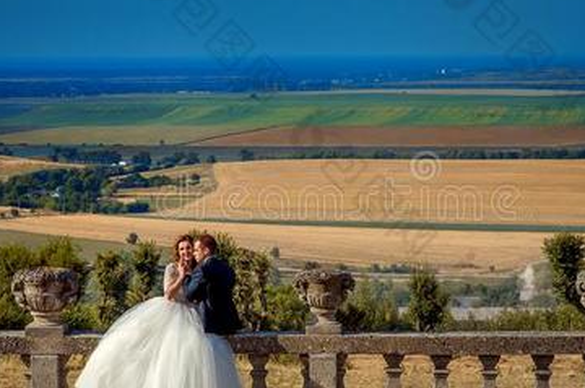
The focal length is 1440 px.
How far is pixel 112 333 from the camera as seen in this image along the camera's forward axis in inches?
397

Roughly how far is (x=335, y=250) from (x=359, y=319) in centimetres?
1987

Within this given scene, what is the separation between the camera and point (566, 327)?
65.9 feet

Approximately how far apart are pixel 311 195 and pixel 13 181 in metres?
12.6

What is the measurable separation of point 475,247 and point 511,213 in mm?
9566

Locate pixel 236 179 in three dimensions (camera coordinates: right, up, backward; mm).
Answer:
(-2379, 623, -61236)

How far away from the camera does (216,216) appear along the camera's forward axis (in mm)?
47181

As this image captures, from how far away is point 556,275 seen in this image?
22695 millimetres

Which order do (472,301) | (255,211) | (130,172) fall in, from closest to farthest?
(472,301) → (255,211) → (130,172)

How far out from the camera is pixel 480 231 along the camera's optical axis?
4738 centimetres

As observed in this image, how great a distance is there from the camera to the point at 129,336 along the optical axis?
10048 mm

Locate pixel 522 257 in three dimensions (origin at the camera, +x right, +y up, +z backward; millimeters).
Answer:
(6558, -1811, -40771)

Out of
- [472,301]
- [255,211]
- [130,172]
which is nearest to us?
[472,301]

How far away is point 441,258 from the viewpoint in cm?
4241

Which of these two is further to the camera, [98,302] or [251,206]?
[251,206]

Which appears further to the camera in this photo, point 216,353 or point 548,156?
point 548,156

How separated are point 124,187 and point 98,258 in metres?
35.2

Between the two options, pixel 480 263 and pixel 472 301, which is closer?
pixel 472 301

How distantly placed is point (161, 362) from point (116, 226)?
3152cm

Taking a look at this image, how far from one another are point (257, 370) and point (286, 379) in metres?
6.40

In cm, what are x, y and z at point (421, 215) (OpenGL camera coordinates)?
(467, -76, -5176)

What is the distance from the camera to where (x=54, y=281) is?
10042mm

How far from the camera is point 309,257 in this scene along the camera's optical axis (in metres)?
38.0
